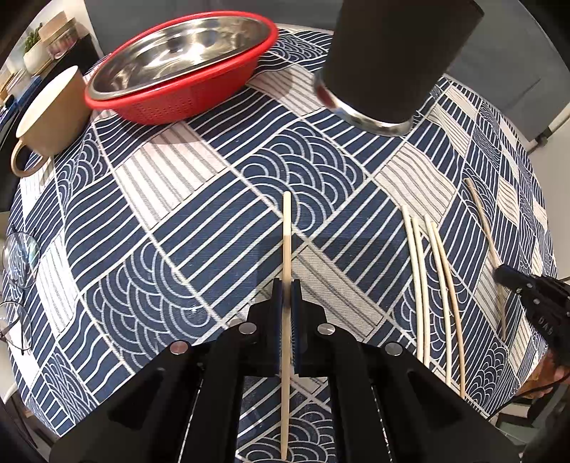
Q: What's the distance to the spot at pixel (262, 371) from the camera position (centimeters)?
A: 6.2 centimeters
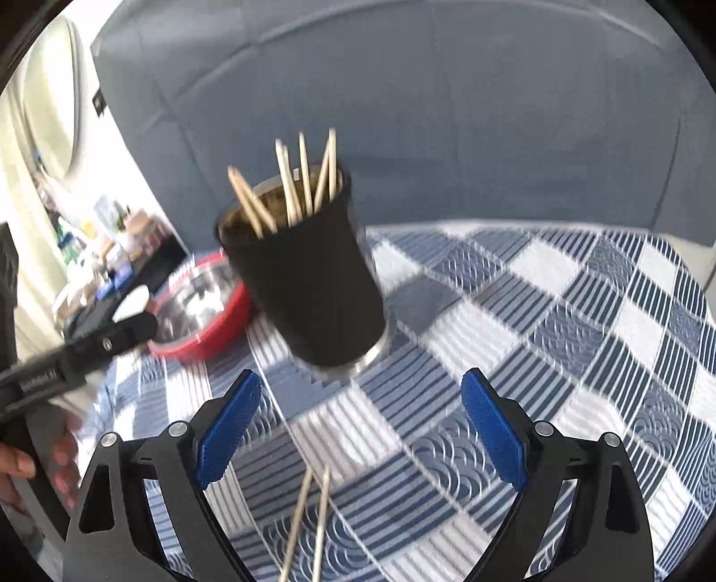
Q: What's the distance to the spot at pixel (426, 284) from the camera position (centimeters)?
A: 30.9 centimeters
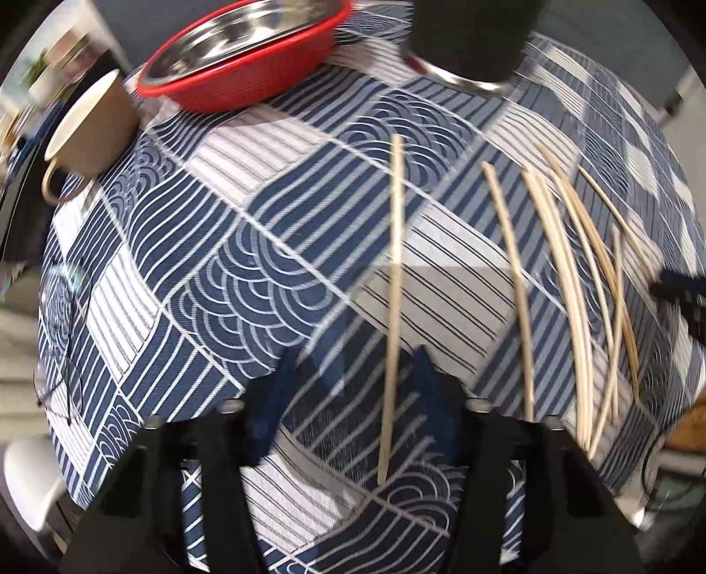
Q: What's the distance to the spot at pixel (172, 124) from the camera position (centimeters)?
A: 16.4 centimeters
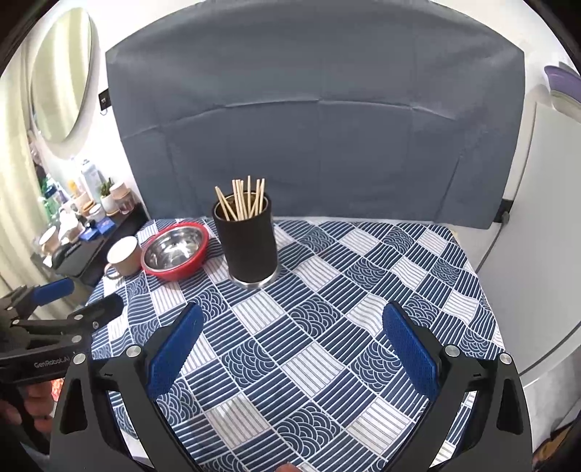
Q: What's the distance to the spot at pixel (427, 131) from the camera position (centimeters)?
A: 39.9 centimeters
